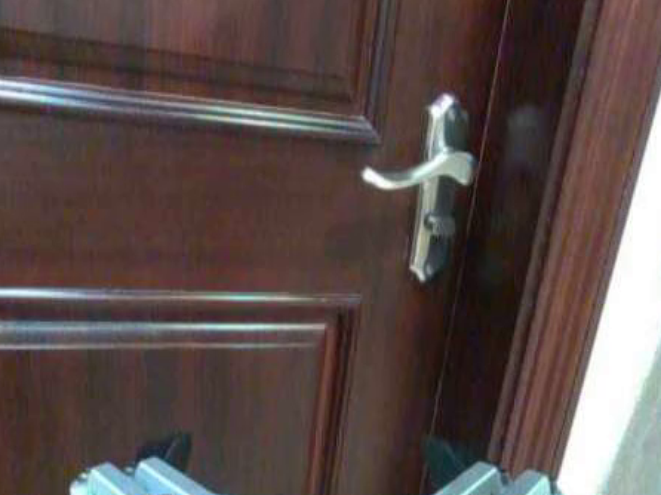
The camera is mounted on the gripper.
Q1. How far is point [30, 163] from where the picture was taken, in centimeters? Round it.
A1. That's 38 centimeters.

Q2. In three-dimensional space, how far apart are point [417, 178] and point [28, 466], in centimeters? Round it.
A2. It comes to 43 centimeters.

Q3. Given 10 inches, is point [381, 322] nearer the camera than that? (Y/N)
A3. N.

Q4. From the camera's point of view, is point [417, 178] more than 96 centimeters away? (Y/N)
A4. N.

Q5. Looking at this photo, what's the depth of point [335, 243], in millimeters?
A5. Close to 493 millimeters.

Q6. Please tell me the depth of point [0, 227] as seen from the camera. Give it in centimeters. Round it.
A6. About 39 centimeters from the camera.

